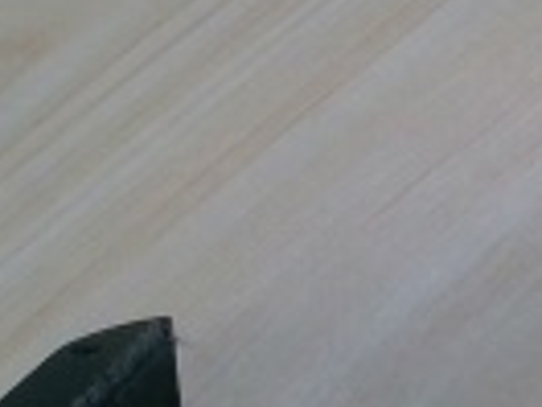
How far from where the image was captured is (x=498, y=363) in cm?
13.2

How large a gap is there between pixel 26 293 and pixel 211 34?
6.2 cm

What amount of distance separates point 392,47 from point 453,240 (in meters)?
0.046

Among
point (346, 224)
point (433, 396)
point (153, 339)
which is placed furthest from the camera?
point (346, 224)

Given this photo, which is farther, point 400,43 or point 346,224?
point 400,43

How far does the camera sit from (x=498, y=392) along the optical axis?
0.129m

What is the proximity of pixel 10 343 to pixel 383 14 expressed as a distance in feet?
0.300

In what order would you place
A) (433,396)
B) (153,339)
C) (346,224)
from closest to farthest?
(153,339), (433,396), (346,224)

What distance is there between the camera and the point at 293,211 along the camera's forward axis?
0.155 m

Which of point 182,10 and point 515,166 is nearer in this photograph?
point 515,166

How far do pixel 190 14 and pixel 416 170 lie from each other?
0.192 feet

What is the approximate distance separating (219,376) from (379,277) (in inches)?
1.17

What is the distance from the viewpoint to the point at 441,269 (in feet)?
0.472

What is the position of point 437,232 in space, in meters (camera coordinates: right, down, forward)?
(0.028, 0.005, 0.148)

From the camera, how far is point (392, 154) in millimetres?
159

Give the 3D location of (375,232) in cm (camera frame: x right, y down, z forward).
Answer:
(1.8, 0.5, 15.0)

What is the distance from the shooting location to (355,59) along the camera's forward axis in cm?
17.3

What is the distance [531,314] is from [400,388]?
0.96 inches

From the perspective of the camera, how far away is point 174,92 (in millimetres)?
174

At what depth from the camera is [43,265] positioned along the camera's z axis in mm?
156

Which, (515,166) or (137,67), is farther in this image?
(137,67)

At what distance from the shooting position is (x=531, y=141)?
156 millimetres

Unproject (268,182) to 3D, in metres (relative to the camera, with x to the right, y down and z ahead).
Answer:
(0.000, -0.003, 0.159)
